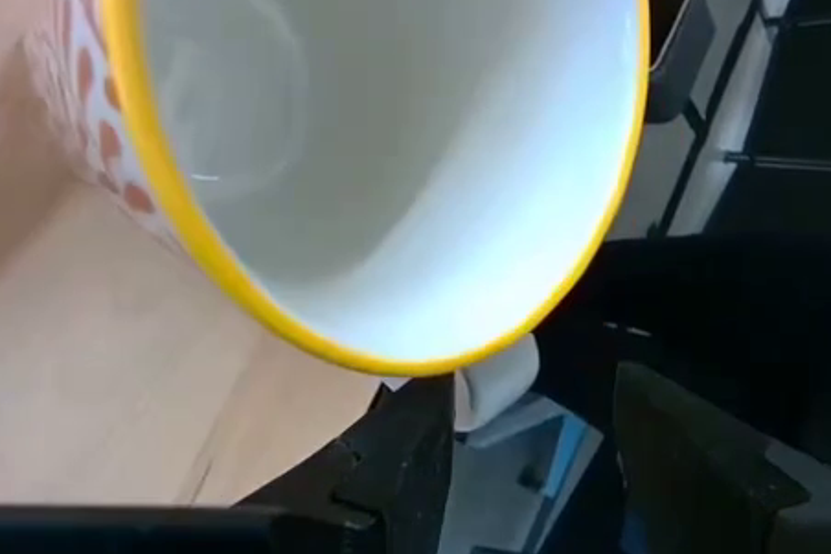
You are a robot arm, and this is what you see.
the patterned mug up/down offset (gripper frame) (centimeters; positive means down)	-2
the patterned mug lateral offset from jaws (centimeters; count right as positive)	-3
